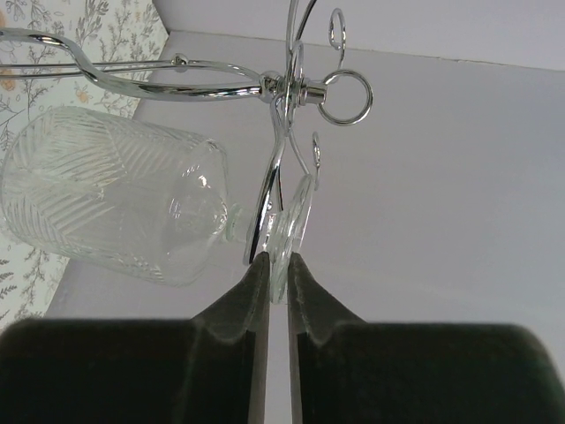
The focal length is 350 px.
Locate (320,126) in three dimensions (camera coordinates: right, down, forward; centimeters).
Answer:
(6.0, -14.3, 55.9)

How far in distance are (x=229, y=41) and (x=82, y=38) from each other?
26.4 centimetres

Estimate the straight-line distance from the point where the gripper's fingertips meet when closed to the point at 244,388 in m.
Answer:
0.096

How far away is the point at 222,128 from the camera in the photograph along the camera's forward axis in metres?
0.573

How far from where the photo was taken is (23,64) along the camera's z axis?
0.373m

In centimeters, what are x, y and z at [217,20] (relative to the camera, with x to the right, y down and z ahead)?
(-11.6, -34.7, 61.3)

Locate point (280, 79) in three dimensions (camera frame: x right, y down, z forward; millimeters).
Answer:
(-2, -82, 208)

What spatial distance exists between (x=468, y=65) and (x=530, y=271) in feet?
1.124

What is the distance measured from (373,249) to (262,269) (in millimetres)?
397

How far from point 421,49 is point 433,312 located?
1.384ft

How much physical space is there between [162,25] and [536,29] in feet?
1.966

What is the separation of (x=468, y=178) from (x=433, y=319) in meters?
0.214

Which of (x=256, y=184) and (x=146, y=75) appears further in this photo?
(x=146, y=75)

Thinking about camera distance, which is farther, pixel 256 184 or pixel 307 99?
pixel 256 184

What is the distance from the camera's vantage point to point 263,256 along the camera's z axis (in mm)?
136

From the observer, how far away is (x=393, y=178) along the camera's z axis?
0.521m

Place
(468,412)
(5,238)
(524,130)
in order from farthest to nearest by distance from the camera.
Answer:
(524,130) → (5,238) → (468,412)

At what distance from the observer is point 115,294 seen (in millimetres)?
495

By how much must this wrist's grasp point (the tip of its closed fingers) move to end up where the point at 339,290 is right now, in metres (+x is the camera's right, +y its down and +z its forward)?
(0.079, 0.083, 0.328)

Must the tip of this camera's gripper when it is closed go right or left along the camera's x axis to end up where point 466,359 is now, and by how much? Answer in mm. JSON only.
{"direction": "right", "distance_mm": 18}

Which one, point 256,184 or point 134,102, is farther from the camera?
point 134,102

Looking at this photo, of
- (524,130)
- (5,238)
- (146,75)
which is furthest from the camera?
(146,75)

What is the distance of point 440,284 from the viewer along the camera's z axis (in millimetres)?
471

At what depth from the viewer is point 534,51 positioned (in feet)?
1.757

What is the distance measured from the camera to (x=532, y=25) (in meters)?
0.500

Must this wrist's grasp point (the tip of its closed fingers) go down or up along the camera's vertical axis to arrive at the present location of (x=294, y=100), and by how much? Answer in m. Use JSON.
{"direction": "up", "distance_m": 0.088}

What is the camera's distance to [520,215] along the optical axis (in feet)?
1.610
